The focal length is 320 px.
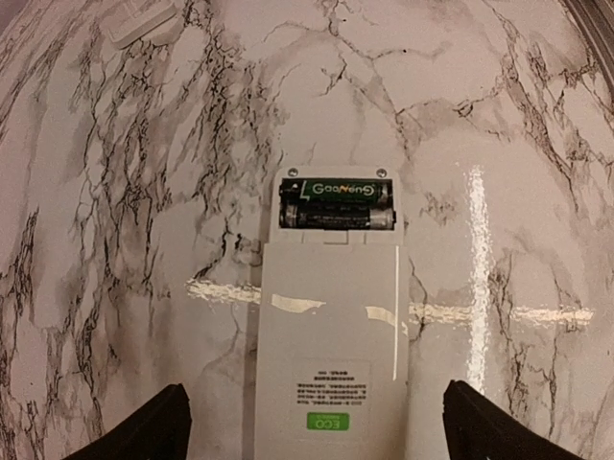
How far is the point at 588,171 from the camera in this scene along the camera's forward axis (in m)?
0.13

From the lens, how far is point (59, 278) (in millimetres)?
144

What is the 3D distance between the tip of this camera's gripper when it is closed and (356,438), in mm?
24

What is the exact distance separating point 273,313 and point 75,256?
123 millimetres

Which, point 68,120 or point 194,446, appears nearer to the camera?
point 194,446

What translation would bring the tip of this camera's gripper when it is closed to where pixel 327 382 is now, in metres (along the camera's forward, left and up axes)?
(0.012, -0.004, 0.002)

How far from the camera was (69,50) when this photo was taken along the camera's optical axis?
0.20 meters

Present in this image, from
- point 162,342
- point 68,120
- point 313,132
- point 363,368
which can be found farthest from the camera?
point 68,120

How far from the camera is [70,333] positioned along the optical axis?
13.5 centimetres

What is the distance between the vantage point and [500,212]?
0.13m

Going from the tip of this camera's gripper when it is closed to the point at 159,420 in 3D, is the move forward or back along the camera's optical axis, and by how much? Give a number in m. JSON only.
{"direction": "back", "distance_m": 0.020}

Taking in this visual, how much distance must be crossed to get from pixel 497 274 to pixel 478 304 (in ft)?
0.05

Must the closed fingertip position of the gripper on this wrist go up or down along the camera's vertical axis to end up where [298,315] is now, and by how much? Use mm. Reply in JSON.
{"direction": "up", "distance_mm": 25}

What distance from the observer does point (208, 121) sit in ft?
0.52

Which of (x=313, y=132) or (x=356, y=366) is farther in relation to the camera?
(x=313, y=132)

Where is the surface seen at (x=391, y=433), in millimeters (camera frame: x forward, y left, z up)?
(99, -28, -70)

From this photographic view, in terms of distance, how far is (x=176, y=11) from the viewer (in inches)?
7.63

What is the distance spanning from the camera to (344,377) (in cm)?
10.5

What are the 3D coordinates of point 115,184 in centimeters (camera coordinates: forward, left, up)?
(15.5, 10.9, 2.9)

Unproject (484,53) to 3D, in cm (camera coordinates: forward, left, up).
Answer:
(15.9, -10.6, 11.3)

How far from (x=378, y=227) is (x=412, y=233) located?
0.02 m

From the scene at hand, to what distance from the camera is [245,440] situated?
117 mm

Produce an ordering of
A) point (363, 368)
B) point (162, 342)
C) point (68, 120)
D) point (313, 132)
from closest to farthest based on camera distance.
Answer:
point (363, 368) < point (162, 342) < point (313, 132) < point (68, 120)

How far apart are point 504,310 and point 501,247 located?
28 millimetres

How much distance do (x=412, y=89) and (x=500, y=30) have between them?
9.8 cm

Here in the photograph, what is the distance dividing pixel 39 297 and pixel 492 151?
10.34 inches

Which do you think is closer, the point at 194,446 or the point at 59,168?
the point at 194,446
